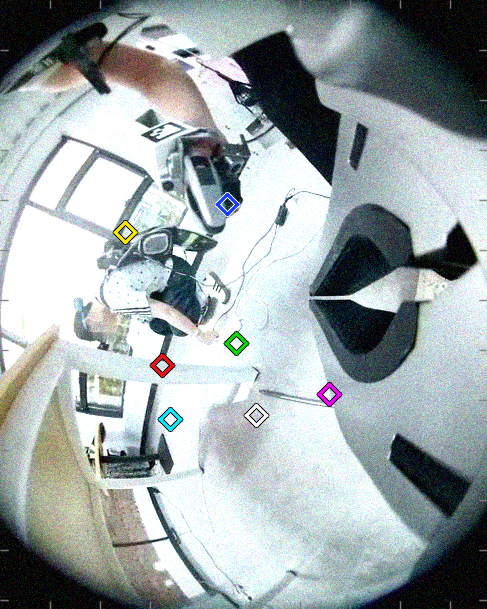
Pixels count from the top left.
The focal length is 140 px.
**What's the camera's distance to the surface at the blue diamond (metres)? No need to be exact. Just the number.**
0.18

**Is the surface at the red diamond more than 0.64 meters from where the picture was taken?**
no

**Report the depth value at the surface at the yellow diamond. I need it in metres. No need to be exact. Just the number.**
1.31

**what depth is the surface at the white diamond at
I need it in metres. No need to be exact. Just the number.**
0.54

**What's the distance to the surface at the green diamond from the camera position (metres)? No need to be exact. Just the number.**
0.78

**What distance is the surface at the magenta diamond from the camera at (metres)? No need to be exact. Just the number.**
0.38

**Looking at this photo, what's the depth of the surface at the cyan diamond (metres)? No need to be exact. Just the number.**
1.11

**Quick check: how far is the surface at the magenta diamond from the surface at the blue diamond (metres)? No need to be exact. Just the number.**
0.57

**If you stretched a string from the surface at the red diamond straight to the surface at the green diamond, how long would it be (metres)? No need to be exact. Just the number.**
0.46

